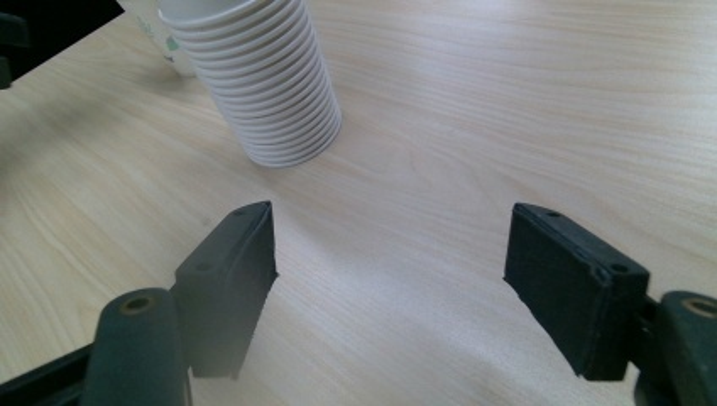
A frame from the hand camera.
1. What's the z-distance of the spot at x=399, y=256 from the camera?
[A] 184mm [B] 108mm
A
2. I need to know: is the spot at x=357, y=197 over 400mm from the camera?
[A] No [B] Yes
A
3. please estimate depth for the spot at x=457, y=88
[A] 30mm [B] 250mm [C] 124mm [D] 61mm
B
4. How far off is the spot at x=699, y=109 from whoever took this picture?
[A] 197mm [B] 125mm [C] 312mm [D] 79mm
A
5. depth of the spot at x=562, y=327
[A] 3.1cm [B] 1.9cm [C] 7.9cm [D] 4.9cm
C
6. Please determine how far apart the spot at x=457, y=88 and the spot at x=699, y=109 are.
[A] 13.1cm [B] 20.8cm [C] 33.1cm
A
